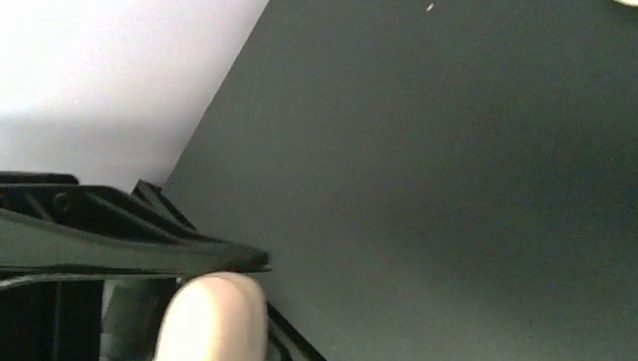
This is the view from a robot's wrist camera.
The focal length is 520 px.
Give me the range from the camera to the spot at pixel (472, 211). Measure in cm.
Estimated at 37.4 cm.
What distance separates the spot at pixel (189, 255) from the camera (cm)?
15.3 cm, roughly.
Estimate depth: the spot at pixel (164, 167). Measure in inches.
Estimated at 29.3 in.
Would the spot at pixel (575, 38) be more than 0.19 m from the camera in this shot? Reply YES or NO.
YES
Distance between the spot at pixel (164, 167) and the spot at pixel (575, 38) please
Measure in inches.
About 22.0 in, straight-line.
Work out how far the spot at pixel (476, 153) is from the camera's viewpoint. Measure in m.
Its depth is about 0.389 m.
